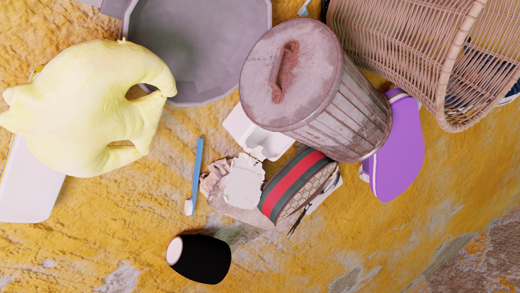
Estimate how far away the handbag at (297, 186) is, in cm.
65.4
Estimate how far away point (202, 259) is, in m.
0.653
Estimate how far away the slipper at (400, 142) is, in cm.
77.3
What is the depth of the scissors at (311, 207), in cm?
73.9
